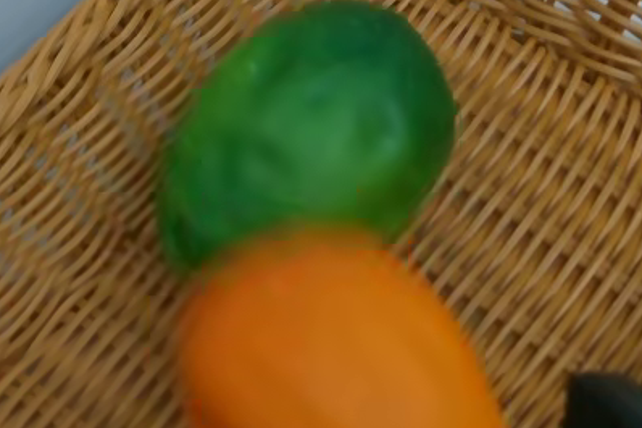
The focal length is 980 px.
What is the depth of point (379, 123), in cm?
22.2
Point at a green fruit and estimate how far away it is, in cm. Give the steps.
Position in the image: (321, 121)
Endpoints: (169, 148), (454, 106)
Size in the image = √((454 − 169)² + (148 − 106)²) = 288 px
Physical size ≈ 7.0 cm
Depth = focal length × physical size ÷ size in the image = 980 × 7.0 ÷ 288 = 23.8 cm
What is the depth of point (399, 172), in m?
0.226
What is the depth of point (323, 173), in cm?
22.0
